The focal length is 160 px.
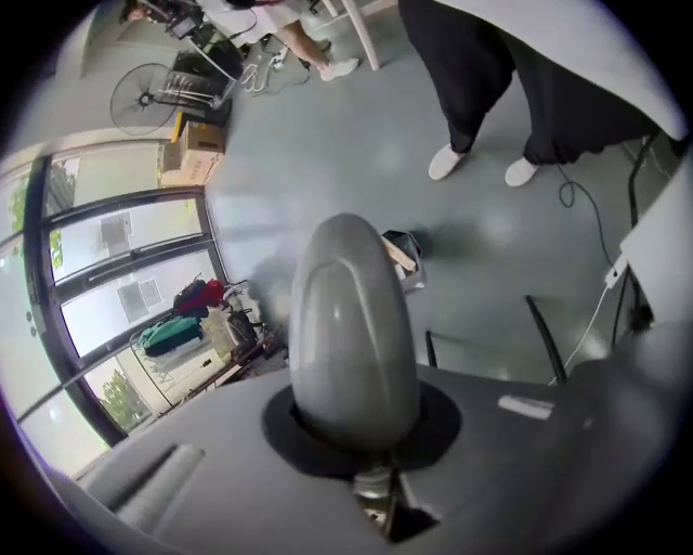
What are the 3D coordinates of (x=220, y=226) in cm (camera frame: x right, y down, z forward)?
(-167.6, -63.9, 175.3)

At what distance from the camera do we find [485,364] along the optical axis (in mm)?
871

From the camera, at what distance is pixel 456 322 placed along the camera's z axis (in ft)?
2.926

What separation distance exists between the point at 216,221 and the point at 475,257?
2.749 meters

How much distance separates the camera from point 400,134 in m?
0.693

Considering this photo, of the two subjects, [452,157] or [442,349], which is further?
[442,349]

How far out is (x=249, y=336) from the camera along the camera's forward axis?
182.7cm

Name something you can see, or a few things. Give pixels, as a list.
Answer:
- fan (146,98)
- grey round handle (353,324)
- small dark dustpan (404,246)

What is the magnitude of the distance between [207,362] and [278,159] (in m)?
2.172

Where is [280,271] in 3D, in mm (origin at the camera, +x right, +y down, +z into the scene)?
(-632, -34, 1441)

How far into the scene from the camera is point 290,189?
1104 mm

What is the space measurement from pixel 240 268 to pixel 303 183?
4.500ft

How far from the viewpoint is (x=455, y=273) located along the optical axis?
2.674 feet

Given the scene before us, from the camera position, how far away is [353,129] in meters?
0.779

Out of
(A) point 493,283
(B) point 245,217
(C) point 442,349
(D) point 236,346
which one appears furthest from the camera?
(D) point 236,346

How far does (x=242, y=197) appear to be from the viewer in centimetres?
138.9

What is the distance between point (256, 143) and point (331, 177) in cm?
93.2

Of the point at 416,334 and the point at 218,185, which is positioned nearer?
the point at 416,334
